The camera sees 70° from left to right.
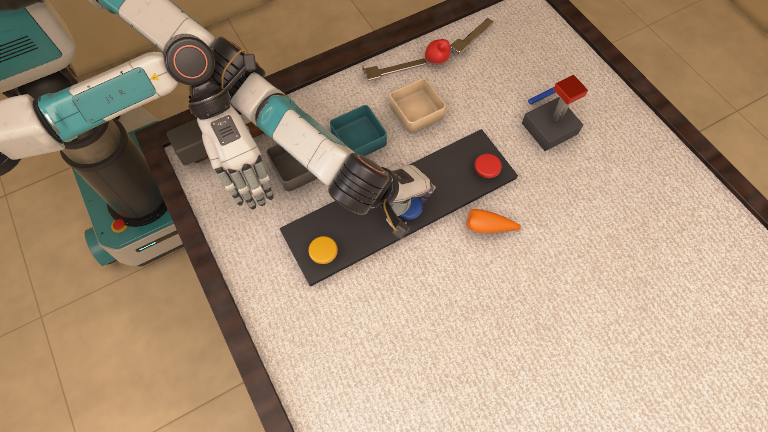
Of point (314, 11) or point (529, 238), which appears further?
point (314, 11)

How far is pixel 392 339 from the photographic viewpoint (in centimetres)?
94.5

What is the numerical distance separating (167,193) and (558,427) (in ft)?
2.71

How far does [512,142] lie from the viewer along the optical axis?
1125mm

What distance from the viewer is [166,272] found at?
178.0cm

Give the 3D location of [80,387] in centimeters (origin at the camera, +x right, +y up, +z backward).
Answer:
(-90.4, -51.1, -162.0)

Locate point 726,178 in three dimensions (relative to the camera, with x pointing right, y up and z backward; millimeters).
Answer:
(677, 74, -1075)

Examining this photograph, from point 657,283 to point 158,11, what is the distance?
98.7 cm

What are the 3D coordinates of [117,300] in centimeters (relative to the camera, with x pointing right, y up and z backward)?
(-85.2, -27.0, -173.8)

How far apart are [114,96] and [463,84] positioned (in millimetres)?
706

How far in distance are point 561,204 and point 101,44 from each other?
186.4 centimetres

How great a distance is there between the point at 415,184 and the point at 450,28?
525 mm

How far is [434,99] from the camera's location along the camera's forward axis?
115.2 cm

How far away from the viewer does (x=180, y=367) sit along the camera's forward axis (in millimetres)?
1645

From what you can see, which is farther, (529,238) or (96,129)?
(96,129)

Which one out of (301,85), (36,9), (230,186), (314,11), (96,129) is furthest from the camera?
(314,11)

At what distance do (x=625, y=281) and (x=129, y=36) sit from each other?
1992mm

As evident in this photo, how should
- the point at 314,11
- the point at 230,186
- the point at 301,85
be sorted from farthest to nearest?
1. the point at 314,11
2. the point at 301,85
3. the point at 230,186

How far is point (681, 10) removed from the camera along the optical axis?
229.5 cm

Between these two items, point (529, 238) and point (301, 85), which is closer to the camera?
point (529, 238)

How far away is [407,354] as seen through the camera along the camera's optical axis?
0.93 m

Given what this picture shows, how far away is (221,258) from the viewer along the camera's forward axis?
3.321 feet

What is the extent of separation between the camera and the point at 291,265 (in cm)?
100.6
